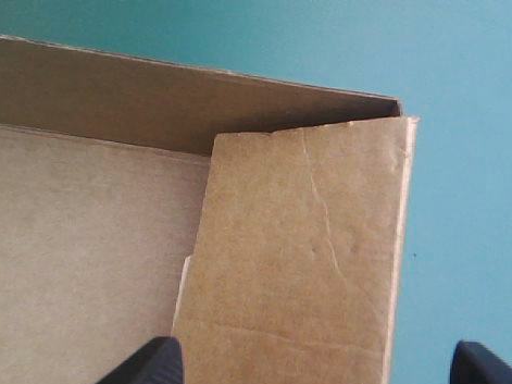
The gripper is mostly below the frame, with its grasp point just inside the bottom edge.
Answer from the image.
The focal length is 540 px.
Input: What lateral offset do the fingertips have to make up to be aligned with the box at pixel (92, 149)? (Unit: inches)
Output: I'd say 4.8 inches to the left.
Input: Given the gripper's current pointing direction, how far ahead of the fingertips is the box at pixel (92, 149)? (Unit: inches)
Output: Estimated 7.4 inches.
